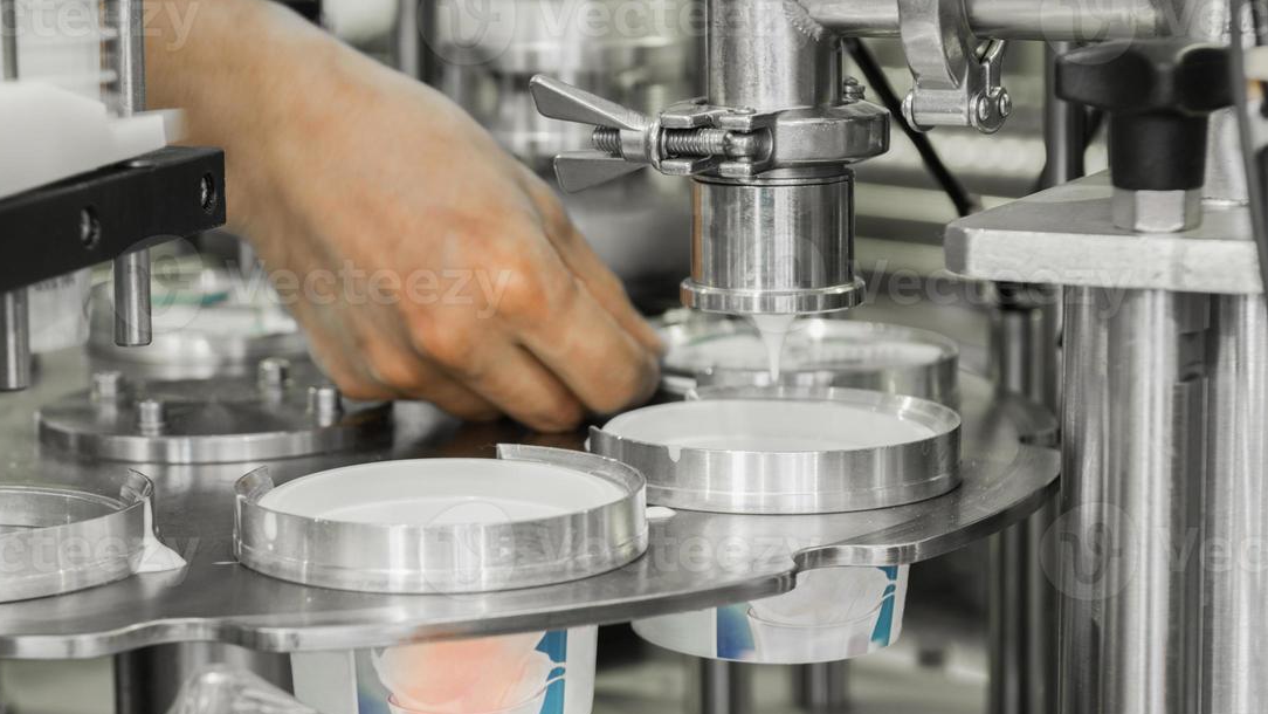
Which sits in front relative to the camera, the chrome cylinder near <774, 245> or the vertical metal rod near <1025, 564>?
The chrome cylinder
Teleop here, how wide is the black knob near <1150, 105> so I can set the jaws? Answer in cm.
4.5 centimeters
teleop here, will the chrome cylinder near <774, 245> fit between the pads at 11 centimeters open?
Yes
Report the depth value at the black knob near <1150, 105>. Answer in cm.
84.1 centimeters
